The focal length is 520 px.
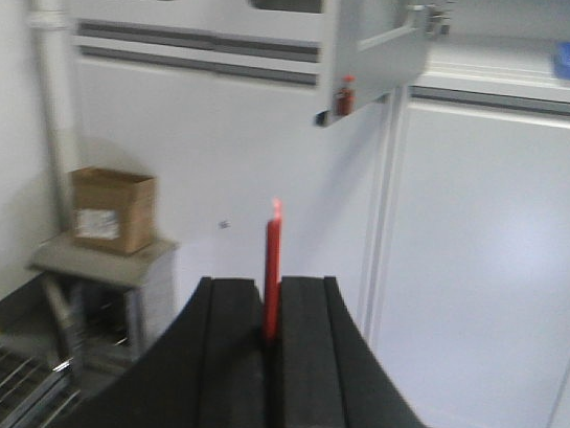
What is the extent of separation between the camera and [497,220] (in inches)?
42.71

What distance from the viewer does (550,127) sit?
972 millimetres

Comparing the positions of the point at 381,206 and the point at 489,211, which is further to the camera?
the point at 381,206

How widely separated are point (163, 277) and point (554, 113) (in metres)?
1.04

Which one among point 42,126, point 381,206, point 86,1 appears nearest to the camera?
point 381,206

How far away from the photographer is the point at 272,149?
48.20 inches

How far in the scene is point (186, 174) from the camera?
1.36m

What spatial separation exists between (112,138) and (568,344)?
121.6 centimetres

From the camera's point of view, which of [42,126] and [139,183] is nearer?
[139,183]

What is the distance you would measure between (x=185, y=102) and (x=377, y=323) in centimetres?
73.1

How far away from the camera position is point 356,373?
0.09 meters

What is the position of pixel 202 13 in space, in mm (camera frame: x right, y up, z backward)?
(-189, 459, -1154)

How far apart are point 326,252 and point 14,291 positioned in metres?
1.03

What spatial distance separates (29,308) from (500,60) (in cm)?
158.1

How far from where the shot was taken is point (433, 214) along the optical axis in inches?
44.67

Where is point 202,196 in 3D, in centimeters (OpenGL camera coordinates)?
(-22.0, 4.8, -136.9)

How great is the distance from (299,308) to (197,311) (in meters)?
0.02

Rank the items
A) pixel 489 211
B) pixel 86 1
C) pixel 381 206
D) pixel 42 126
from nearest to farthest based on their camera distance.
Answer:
pixel 489 211 → pixel 381 206 → pixel 86 1 → pixel 42 126

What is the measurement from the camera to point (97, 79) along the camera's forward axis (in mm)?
1357

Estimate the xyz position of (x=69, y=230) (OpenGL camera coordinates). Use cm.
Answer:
(-60.8, -4.7, -145.4)

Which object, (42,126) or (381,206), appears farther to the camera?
(42,126)

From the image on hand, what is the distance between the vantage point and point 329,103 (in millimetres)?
703

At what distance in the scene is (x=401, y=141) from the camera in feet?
3.59
